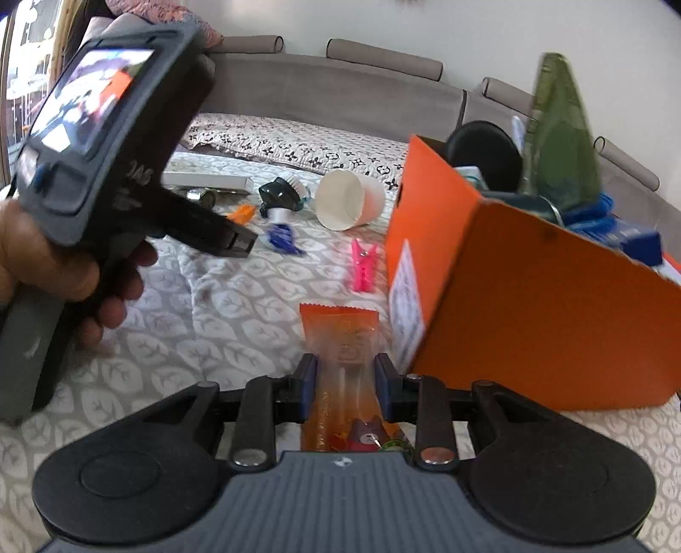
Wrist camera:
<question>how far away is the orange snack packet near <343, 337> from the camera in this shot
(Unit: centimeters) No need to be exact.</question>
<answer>14 centimeters</answer>
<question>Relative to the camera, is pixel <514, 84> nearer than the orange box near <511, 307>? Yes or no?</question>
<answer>no</answer>
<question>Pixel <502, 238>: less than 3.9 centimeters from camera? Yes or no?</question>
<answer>no</answer>
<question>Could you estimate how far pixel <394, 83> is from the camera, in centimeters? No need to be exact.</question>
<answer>114 centimeters</answer>
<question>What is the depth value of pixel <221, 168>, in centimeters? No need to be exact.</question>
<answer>37 centimeters</answer>
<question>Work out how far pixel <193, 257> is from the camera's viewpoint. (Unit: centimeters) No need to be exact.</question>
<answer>20 centimeters</answer>
